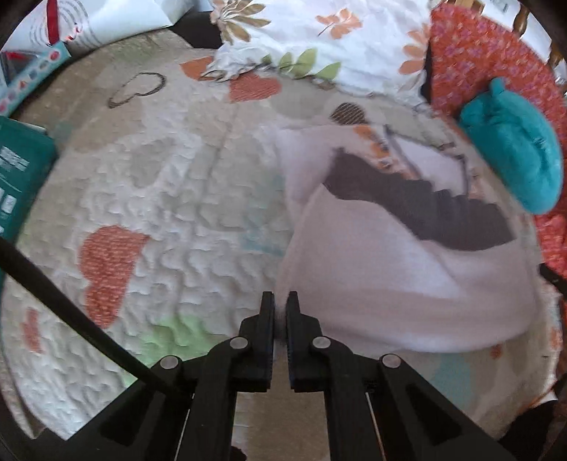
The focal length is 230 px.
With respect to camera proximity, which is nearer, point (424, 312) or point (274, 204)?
point (424, 312)

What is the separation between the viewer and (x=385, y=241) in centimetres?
17.4

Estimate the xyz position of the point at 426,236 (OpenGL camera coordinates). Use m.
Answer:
(0.140, -0.005, -0.188)

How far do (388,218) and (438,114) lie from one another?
43.3 cm

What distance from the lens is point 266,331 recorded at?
0.266ft

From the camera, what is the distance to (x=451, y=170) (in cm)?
28.1

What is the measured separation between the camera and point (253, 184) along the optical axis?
218mm

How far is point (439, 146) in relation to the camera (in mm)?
308

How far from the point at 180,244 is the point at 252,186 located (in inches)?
3.51

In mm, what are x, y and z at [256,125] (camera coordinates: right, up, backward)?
(-34, 131, -258)

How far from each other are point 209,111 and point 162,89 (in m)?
0.115

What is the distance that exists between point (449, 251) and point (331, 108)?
255mm

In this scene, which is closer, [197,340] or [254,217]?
[197,340]

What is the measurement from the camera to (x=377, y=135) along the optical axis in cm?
28.7

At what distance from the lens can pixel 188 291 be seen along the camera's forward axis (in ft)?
0.512

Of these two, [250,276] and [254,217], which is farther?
[254,217]

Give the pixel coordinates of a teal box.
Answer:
(10,176)

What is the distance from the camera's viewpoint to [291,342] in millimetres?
77
